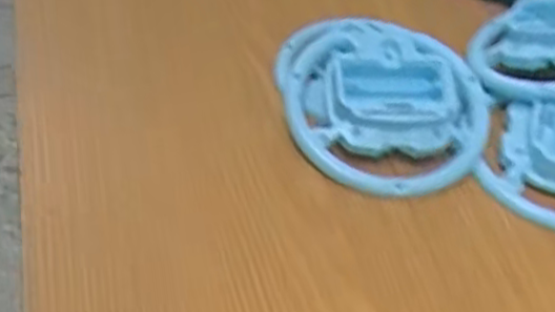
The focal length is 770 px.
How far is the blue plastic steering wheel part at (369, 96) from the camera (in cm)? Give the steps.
Edges: (283, 104), (489, 104)
Actual size ≈ 10.8 cm
Size in pixels = 489 - 283 = 206 px
Distance = focal length * actual size / size in pixels = 770 * 10.8 / 206 = 40.4 cm
